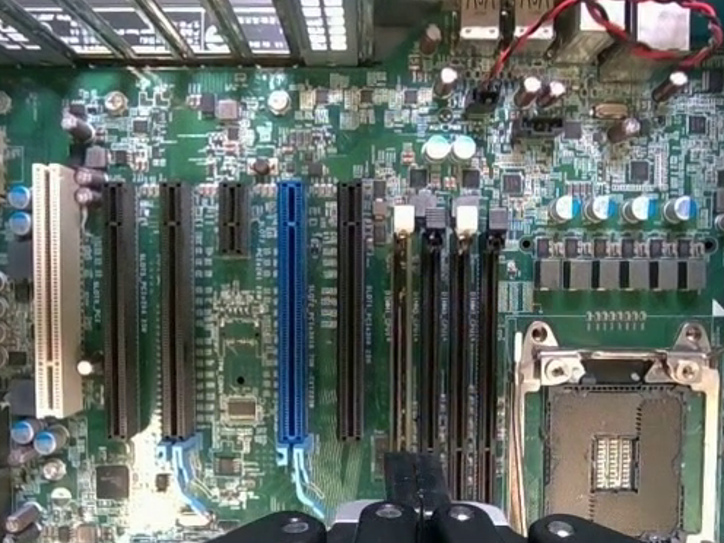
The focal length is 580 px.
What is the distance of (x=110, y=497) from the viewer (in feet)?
0.658

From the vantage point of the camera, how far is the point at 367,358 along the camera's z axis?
8.00 inches

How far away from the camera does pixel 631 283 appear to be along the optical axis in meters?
0.197

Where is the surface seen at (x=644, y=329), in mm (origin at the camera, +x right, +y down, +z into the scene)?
(101, 21, 203)

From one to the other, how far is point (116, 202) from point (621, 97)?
0.180 m

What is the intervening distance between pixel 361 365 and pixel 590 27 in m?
0.131

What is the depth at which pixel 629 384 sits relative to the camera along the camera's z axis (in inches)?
7.94

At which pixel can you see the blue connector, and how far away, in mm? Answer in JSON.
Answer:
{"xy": [292, 308], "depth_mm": 198}

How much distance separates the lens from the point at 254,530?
0.099 metres

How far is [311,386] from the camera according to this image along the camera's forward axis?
0.203 m

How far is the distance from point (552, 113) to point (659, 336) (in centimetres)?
8.8

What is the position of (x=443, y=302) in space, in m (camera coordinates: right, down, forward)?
(0.029, 0.011, 0.203)

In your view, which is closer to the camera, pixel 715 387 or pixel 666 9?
pixel 666 9

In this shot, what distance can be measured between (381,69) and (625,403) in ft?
0.483

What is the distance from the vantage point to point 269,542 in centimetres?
9.5

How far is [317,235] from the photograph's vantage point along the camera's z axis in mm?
205

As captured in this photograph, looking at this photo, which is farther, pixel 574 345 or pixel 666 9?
pixel 574 345

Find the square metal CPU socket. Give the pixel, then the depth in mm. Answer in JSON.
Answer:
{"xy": [618, 438], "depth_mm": 201}
